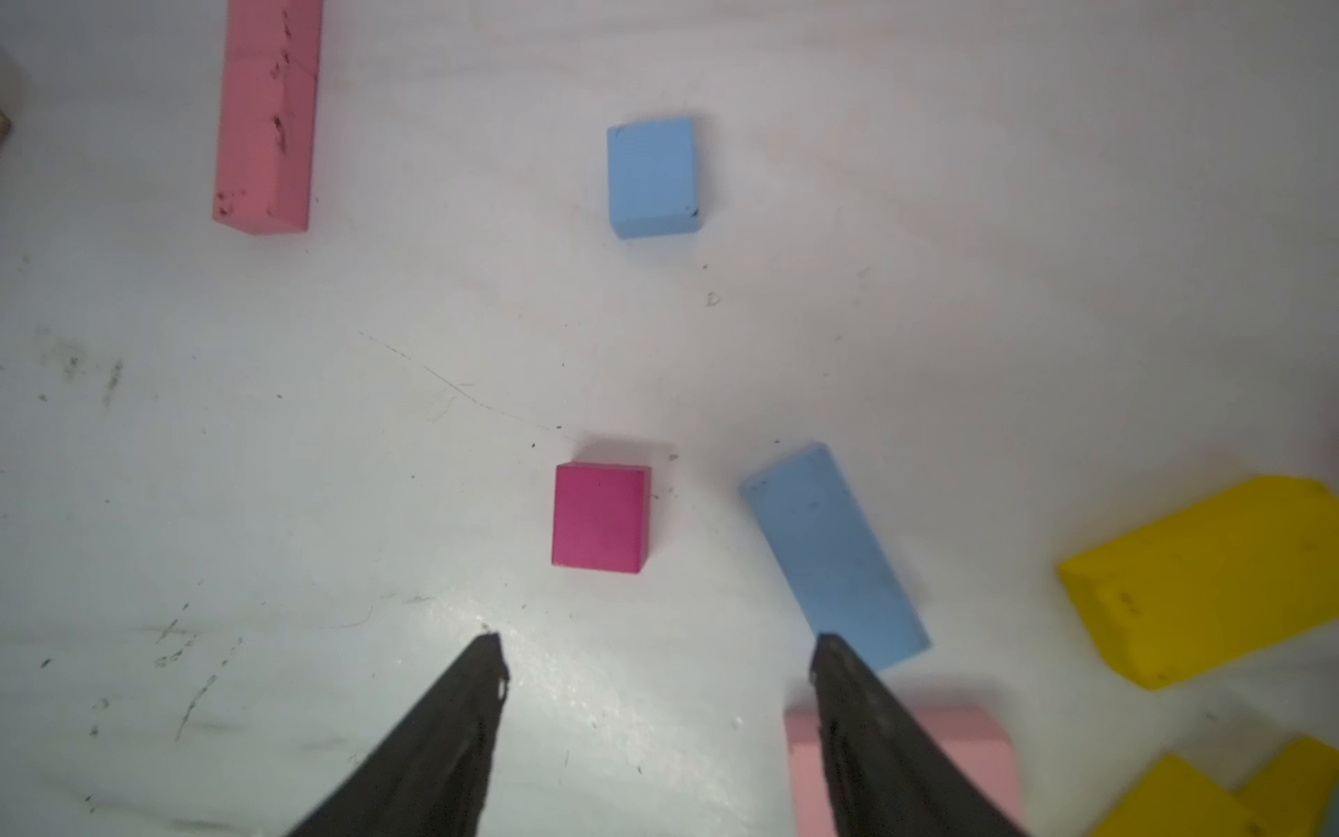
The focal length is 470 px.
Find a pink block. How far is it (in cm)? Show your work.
Location: (602, 498)
Opposite edges: (554, 515), (648, 520)
Apparent size = √((648 − 554)² + (520 − 515)²) = 94 px
Real size ≈ 2.9 cm
Depth = focal length × real size / apparent size = 470 × 2.9 / 94 = 14.5 cm
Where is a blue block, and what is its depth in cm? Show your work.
Location: (848, 591)
Opposite edges: (791, 588), (877, 542)
Apparent size = √((877 − 791)² + (588 − 542)²) = 98 px
Real size ≈ 2.8 cm
Depth = focal length × real size / apparent size = 470 × 2.8 / 98 = 13.4 cm
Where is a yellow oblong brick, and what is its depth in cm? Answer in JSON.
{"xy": [1169, 568], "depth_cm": 12.3}
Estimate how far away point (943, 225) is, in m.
0.15
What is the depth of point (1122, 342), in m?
0.14
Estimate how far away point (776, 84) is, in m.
0.16
